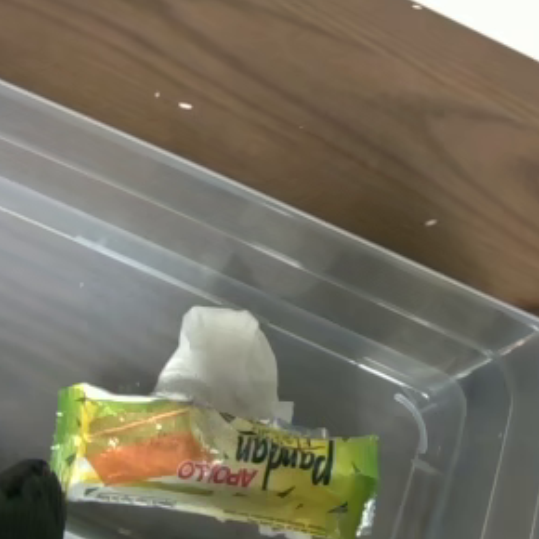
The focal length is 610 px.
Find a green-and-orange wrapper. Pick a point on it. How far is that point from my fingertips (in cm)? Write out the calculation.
Where the fingertips would meet: at (324, 490), depth ≈ 9.5 cm
Green-and-orange wrapper: at (149, 450), depth ≈ 24.2 cm
Ahead = object depth - fingertip depth = 24.2 - 9.5 = 14.7 cm
Right of the fingertips ≈ -7.2 cm
Down from the fingertips ≈ 3.6 cm
Total distance = √(ahead² + right² + down²) = √(14.7² + (-7.2)² + 3.6²) = 16.8 cm
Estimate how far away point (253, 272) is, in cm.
28.5
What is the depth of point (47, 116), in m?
0.228
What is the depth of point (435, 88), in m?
0.409
